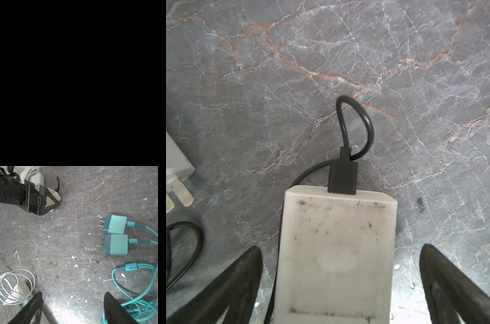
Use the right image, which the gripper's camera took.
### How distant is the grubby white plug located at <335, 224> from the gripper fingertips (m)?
0.024 m

